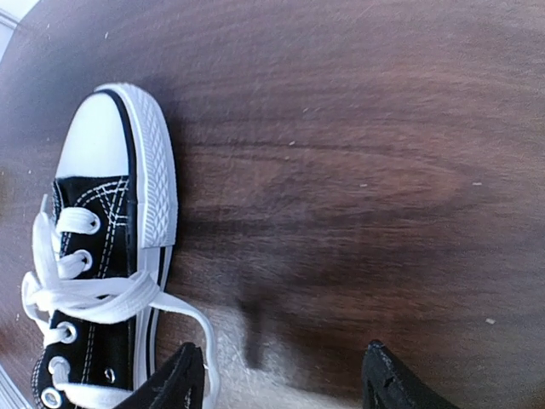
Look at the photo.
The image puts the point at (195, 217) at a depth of 13.7 cm.
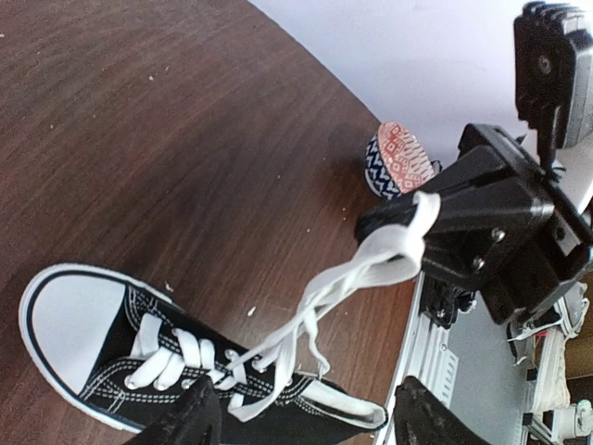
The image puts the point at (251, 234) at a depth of 26.5 cm.
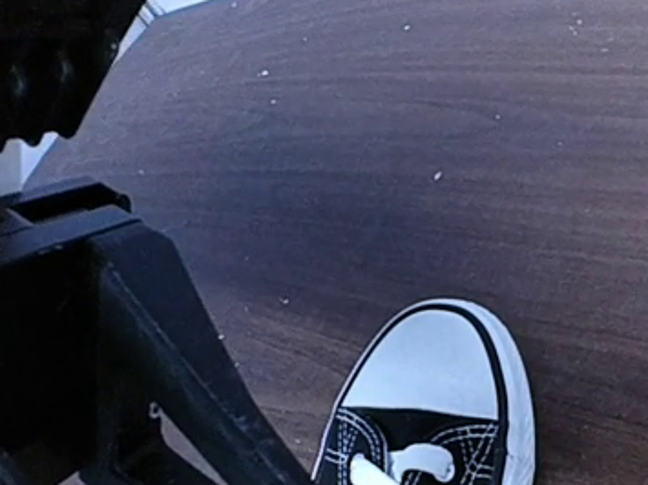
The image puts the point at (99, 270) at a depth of 11.5 cm.
